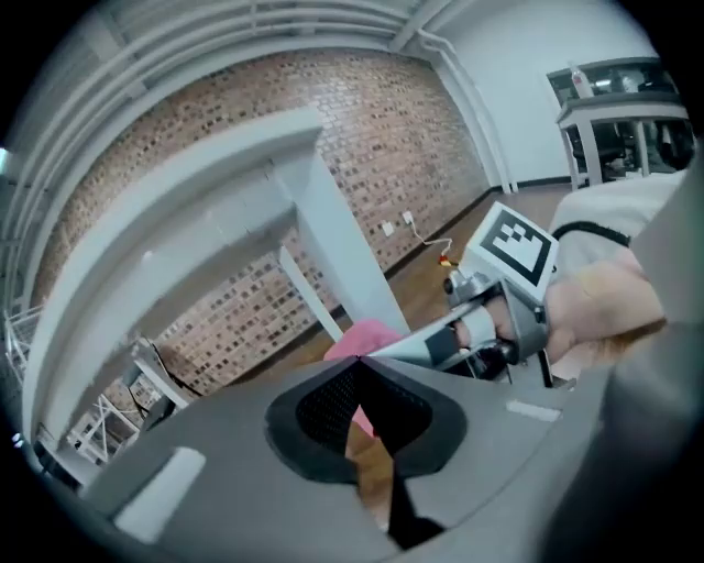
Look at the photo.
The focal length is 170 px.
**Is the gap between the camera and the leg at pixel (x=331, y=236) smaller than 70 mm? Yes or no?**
No.

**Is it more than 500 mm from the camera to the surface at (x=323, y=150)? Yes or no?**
Yes.

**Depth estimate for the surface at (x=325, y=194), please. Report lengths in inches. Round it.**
Roughly 6 in.

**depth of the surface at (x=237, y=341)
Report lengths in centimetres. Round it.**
Roughly 102 cm.

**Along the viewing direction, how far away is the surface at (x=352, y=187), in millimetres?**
Roughly 1215 mm.

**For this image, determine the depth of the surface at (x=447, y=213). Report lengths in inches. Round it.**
Roughly 66 in.

